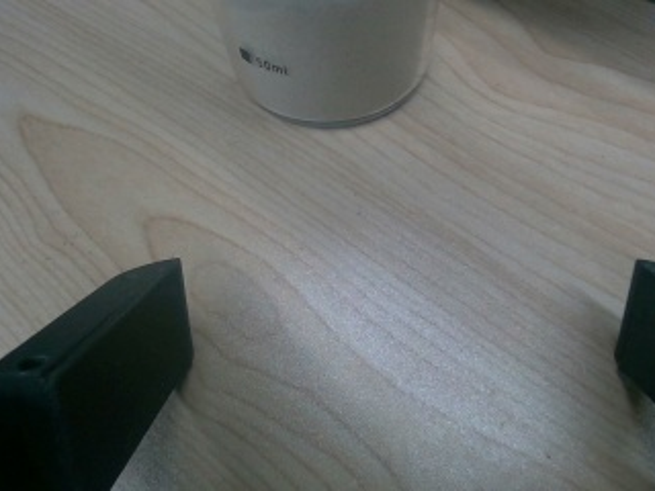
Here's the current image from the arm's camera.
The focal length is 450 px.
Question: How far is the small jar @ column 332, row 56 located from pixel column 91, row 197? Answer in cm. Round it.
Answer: About 7 centimeters.

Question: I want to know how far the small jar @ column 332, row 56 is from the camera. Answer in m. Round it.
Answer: About 0.09 meters.

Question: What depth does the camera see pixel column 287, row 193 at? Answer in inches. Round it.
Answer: About 4 inches.

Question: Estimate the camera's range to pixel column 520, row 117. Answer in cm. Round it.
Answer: About 11 centimeters.

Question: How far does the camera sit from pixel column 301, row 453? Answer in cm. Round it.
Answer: About 8 centimeters.

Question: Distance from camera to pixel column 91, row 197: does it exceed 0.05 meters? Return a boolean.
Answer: True

